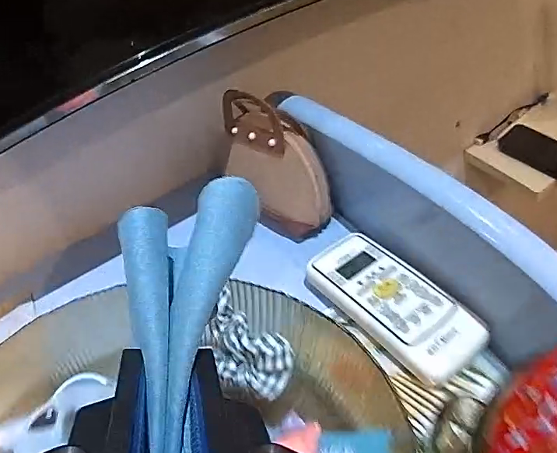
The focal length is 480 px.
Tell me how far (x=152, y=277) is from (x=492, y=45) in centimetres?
67.9

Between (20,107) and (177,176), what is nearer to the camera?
(20,107)

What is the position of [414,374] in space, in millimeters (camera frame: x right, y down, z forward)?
(82, 84, 263)

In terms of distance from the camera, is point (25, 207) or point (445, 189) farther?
point (25, 207)

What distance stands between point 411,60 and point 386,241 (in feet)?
1.035

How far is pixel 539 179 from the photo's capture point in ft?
2.050

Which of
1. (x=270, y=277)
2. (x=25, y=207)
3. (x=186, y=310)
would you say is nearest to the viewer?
(x=186, y=310)

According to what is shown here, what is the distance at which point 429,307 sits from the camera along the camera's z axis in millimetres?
288

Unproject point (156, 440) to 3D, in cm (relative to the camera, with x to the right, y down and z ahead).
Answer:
(-2.5, 4.8, 9.7)

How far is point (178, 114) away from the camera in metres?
0.443

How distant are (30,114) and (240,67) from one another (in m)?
0.230

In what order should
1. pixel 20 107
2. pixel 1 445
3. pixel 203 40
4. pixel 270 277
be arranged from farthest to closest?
pixel 270 277
pixel 203 40
pixel 20 107
pixel 1 445

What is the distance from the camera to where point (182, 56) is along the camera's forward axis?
0.311 metres

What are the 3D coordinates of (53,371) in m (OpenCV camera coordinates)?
(-0.140, 0.093, 0.270)

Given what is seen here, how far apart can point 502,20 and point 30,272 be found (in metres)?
0.717

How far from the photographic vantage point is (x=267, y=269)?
374 mm

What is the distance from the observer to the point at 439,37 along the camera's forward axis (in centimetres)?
56.8

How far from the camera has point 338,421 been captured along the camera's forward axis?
212 mm

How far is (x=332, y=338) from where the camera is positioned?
23.8 cm

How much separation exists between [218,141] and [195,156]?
0.093 ft

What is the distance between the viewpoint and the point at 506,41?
0.646 meters

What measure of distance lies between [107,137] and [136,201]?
0.077 m

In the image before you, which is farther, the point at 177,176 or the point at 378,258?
the point at 177,176
